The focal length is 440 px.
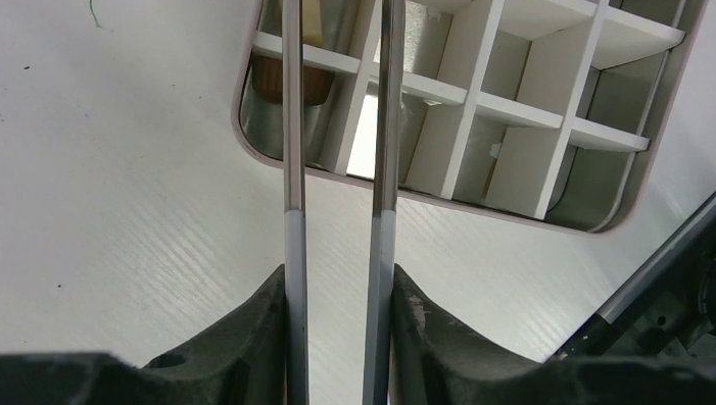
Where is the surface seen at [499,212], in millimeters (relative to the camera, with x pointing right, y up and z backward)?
(63, -5, -197)

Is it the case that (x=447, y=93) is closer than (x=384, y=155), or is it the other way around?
(x=384, y=155)

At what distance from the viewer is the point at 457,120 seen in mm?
185

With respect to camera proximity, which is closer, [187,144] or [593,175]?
[187,144]

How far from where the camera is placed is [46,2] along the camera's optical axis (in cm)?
18.8

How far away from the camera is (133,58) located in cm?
19.9

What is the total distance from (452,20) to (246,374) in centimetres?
20.2

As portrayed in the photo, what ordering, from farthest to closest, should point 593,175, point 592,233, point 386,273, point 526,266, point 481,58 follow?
point 526,266 → point 593,175 → point 592,233 → point 481,58 → point 386,273

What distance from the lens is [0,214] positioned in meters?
0.196

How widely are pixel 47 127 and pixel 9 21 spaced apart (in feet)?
0.149

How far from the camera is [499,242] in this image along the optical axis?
0.828 feet

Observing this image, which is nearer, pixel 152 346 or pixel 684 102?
pixel 152 346

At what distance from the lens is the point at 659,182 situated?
10.61 inches

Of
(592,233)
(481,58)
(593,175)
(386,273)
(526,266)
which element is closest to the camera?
(386,273)

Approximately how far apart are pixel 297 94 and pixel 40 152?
151mm

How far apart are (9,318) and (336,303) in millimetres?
159

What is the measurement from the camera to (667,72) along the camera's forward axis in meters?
0.202

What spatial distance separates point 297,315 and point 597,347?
0.239 meters

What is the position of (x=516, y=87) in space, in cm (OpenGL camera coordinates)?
(8.3, 6.0, -23.5)

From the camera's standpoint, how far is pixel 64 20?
0.191 meters

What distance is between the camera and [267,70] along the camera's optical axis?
0.642ft

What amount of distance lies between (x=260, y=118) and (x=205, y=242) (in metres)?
0.067

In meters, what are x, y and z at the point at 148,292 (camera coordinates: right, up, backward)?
(-0.105, -0.045, -0.215)
